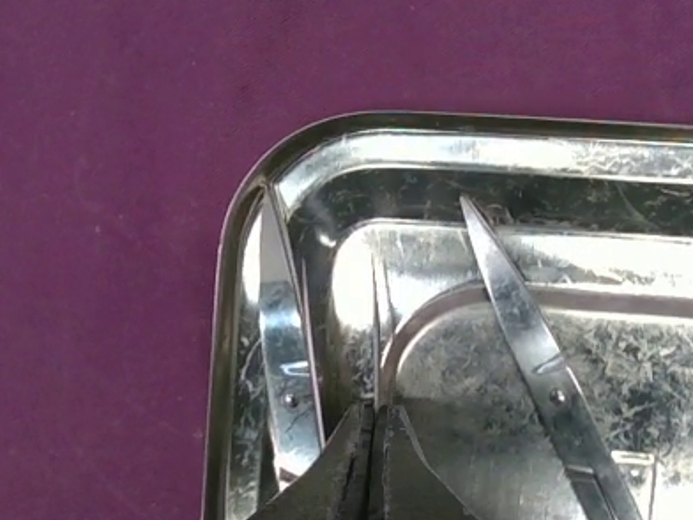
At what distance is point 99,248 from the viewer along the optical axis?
0.177 metres

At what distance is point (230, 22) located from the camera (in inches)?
6.78

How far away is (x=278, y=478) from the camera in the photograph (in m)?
0.160

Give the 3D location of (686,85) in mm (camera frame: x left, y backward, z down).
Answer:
(-75, -147, -39)

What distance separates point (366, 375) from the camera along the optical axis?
0.518ft

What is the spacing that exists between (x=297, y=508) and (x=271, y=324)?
3.00 inches

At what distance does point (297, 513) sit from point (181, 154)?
0.109 meters

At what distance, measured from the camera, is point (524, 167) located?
0.498 ft

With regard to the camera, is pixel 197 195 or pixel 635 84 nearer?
pixel 635 84

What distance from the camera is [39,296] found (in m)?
0.180

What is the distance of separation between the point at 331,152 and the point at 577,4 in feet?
0.212

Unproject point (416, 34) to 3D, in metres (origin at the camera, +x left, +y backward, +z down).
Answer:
(-0.016, -0.161, -0.052)

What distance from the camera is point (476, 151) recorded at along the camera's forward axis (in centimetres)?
15.4

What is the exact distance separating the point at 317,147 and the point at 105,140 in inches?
2.20

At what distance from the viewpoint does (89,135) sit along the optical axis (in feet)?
0.589

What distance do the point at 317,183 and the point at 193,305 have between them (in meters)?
0.043

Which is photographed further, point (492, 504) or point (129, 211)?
point (129, 211)

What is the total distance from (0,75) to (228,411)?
0.342ft

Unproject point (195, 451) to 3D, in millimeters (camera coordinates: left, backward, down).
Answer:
(36, -169, 47)

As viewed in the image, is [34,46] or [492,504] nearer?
[492,504]

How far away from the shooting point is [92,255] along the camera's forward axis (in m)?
0.178
